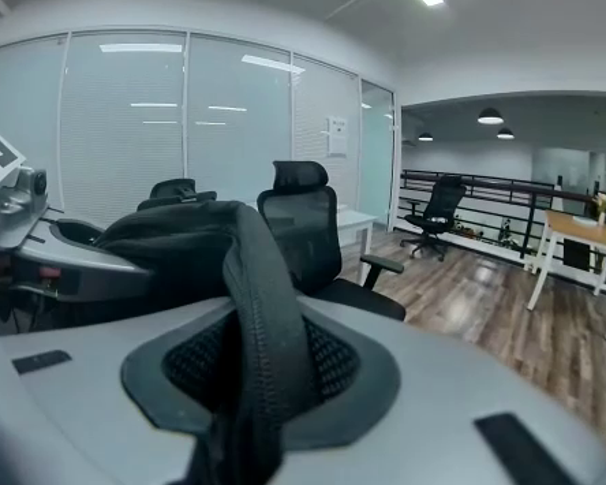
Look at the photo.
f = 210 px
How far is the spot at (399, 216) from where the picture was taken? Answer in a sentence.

Relative to the camera, the spot at (399, 216) sits at a depth of 363.3 centimetres.

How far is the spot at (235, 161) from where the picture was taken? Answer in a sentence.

Relative to the camera, the spot at (235, 161) sits at a depth of 172.0 centimetres.

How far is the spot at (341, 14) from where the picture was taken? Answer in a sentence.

Relative to the camera, the spot at (341, 14) sits at a depth of 171.2 centimetres.

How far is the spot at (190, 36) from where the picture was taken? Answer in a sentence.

Relative to the camera, the spot at (190, 36) sits at a depth of 104.7 centimetres.

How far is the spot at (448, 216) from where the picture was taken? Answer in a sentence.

Relative to the camera, the spot at (448, 216) sits at a depth of 248.6 centimetres.

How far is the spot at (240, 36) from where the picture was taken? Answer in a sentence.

Relative to the camera, the spot at (240, 36) sits at a depth of 127.4 centimetres.

